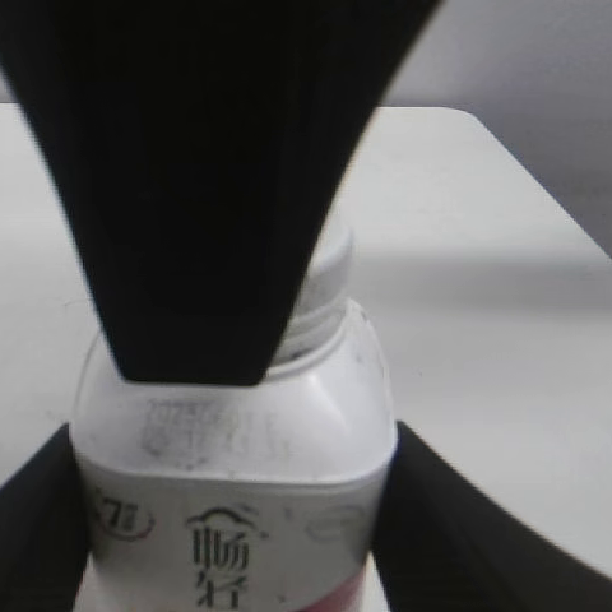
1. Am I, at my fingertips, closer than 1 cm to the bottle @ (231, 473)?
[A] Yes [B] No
[B] No
